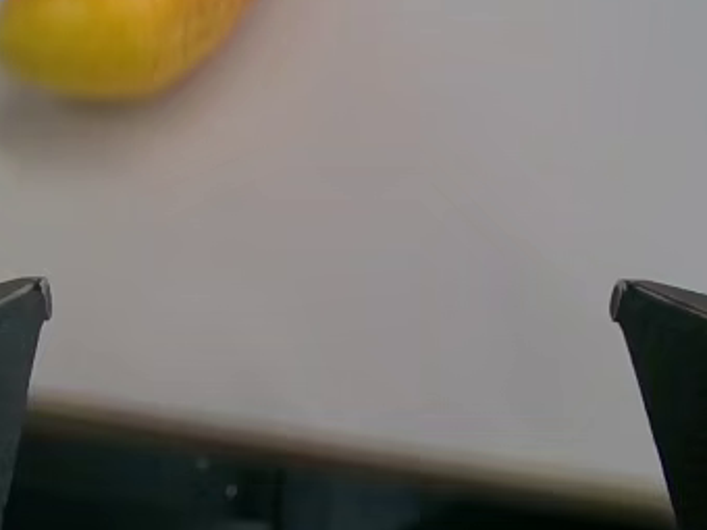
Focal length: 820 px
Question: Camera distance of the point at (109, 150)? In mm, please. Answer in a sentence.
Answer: From where the picture was taken, the point at (109, 150) is about 199 mm away.

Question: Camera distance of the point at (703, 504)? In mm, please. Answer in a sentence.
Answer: From where the picture was taken, the point at (703, 504) is about 86 mm away.

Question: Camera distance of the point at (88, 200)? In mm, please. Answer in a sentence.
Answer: From where the picture was taken, the point at (88, 200) is about 192 mm away.

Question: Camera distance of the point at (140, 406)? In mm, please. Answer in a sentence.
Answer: From where the picture was taken, the point at (140, 406) is about 173 mm away.

